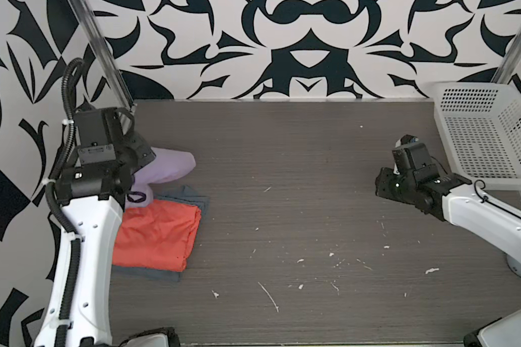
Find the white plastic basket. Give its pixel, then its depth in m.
(492, 138), 1.139 m
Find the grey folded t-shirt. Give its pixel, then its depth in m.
(193, 196), 1.006 m
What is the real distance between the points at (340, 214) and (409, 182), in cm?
30.6
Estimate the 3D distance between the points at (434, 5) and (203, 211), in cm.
82.1
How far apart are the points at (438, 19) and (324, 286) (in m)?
0.77
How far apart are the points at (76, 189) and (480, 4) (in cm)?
104.1
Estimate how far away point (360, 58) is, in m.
1.16
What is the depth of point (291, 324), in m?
0.81
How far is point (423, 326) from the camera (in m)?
0.81
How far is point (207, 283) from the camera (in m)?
0.87
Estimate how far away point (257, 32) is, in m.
1.10
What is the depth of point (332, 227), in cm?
96.1
